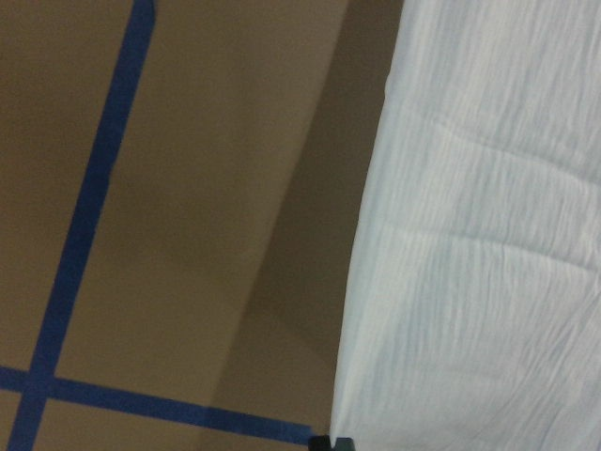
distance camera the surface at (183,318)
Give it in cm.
The camera is 18.3 centimetres from the surface at (183,318).
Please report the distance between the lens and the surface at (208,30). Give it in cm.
Estimated at 17.1 centimetres.
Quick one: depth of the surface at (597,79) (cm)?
Looks like 20.7 centimetres.
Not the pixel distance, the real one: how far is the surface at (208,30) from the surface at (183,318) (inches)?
About 4.6 inches apart.
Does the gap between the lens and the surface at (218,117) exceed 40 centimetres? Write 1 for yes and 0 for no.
0
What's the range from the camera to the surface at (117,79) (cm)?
The camera is 16.9 centimetres from the surface at (117,79).
